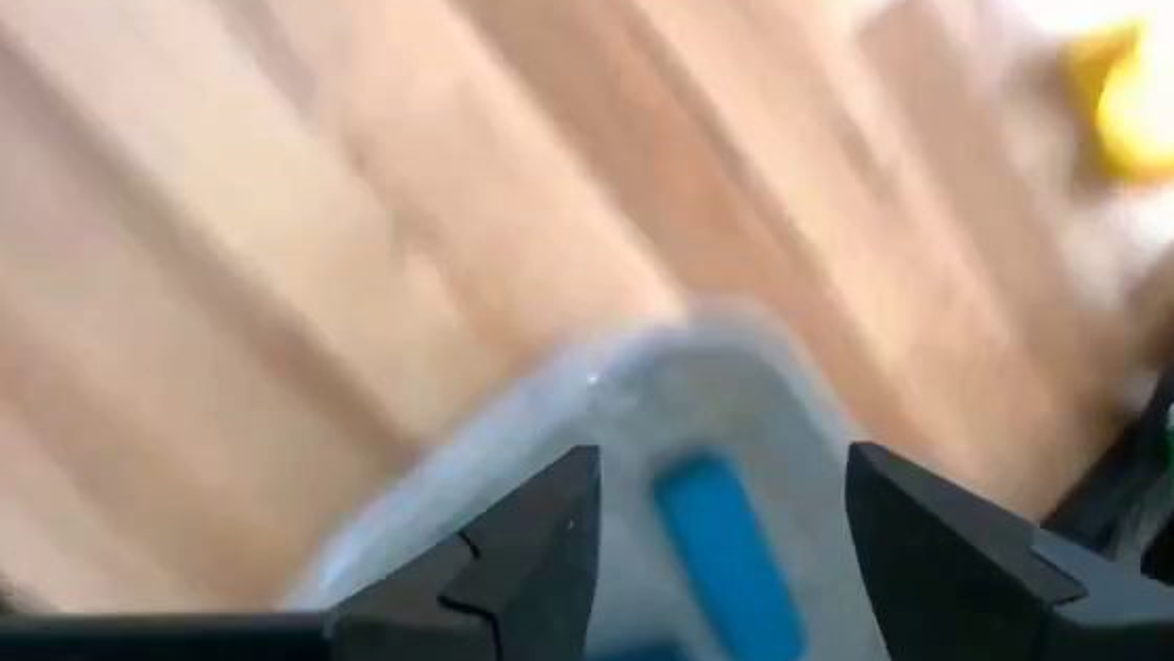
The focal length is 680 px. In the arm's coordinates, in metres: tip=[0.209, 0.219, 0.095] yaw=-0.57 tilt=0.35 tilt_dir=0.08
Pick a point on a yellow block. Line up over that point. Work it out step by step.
Yellow block: at (1135, 91)
Where the gripper would land: (604, 363)
Error right in the image ≈ 0.201 m
Error up in the image ≈ 0.094 m
Image right, in the arm's axes = (cos(yaw), sin(yaw)) = (cos(-0.57), sin(-0.57)) = (0.842, -0.540)
Image up, in the arm's axes = (-sin(yaw), cos(yaw)) = (0.540, 0.842)
Move = error right × image right + error up × image up = 0.201 × (0.842, -0.540) + 0.094 × (0.540, 0.842) = (0.220, -0.029) m
New position = tip + move = (0.209, 0.219) + (0.220, -0.029) = (0.429, 0.190) m
Length of the move = √(0.220² + (-0.029)²) = 0.222 m
Lined up before the move (within 0.02 m)? 0.222 ≥ 0.02, so no
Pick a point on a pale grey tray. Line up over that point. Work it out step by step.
Pale grey tray: at (611, 429)
Where the gripper would land: (604, 363)
Error right in the image ≈ 0.001 m
Error up in the image ≈ -0.021 m
Image right, in the arm's axes = (cos(yaw), sin(yaw)) = (cos(-0.57), sin(-0.57)) = (0.842, -0.540)
Image up, in the arm's axes = (-sin(yaw), cos(yaw)) = (0.540, 0.842)
Move = error right × image right + error up × image up = 0.001 × (0.842, -0.540) + (-0.021) × (0.540, 0.842) = (-0.010, -0.018) m
New position = tip + move = (0.209, 0.219) + (-0.010, -0.018) = (0.199, 0.201) m
Length of the move = √((-0.010)² + (-0.018)²) = 0.021 m
Lined up before the move (within 0.02 m)? 0.021 ≥ 0.02, so no
